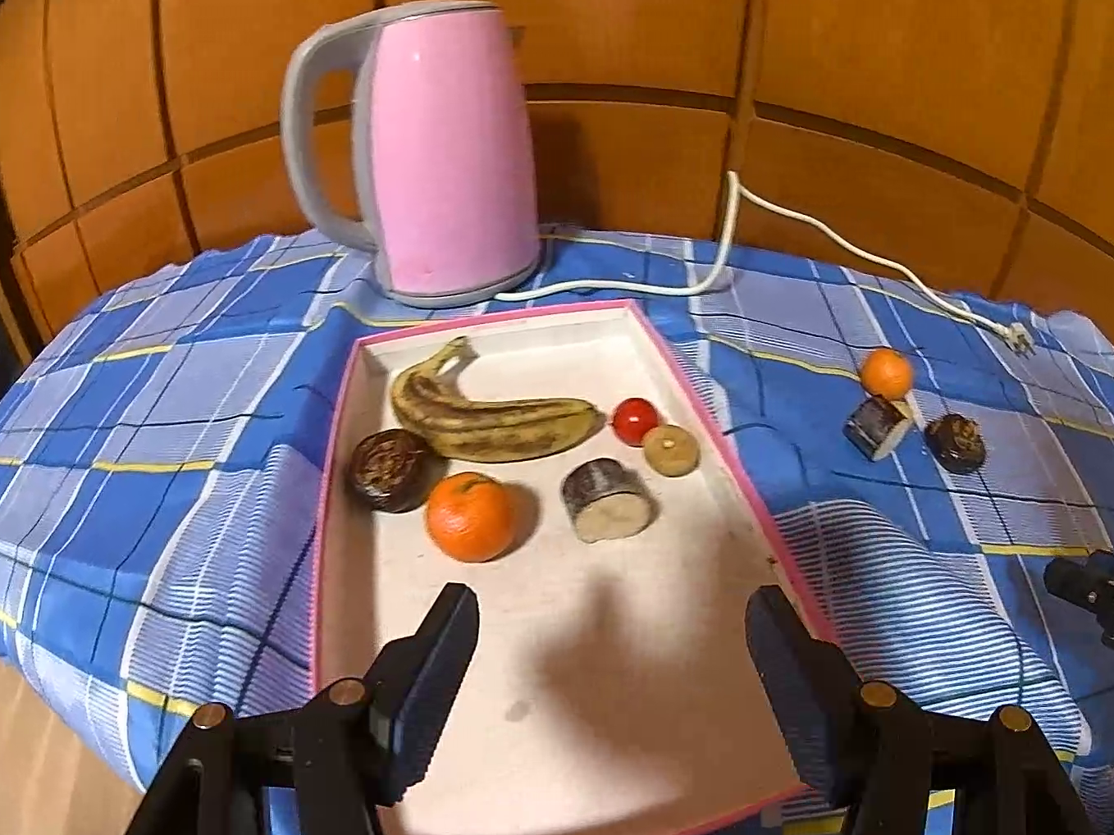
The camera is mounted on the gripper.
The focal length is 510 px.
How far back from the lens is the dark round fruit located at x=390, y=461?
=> 8.9 inches
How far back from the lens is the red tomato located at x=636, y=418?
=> 10.1 inches
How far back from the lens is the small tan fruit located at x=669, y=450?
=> 9.5 inches
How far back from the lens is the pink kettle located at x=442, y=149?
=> 11.2 inches
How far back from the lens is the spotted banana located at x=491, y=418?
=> 9.5 inches
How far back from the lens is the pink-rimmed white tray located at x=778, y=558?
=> 7.7 inches
